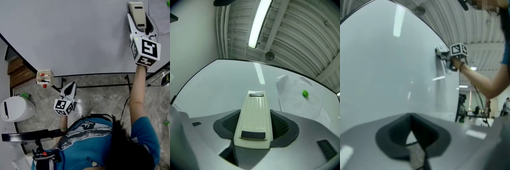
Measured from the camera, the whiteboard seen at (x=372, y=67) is 6.4in away.
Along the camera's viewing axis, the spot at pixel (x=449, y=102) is 22.9in out.
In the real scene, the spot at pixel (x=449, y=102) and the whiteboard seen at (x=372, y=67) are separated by 24.6in, point to point.
